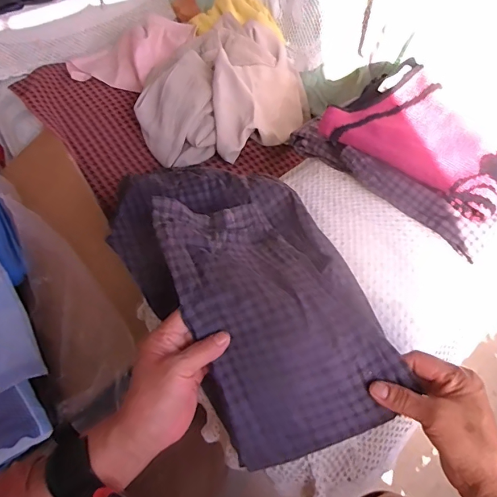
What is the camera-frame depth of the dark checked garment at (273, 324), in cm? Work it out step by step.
Opposite edges: (173, 169), (335, 444)
Physical size across the view ~ 34.1 cm
Size in pixels = sqrt((335 - 173)**2 + (444 - 169)**2) = 319 px
Focal length ~ 430 px
Distance = focal length * physical size / size in pixels = 430 * 34.1 / 319 = 46.0 cm
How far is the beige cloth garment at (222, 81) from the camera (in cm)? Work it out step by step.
Opposite edges: (143, 136), (290, 60)
Physical size across the view ~ 31.6 cm
Size in pixels = sqrt((290 - 143)**2 + (136 - 60)**2) = 165 px
Distance = focal length * physical size / size in pixels = 430 * 31.6 / 165 = 82.4 cm
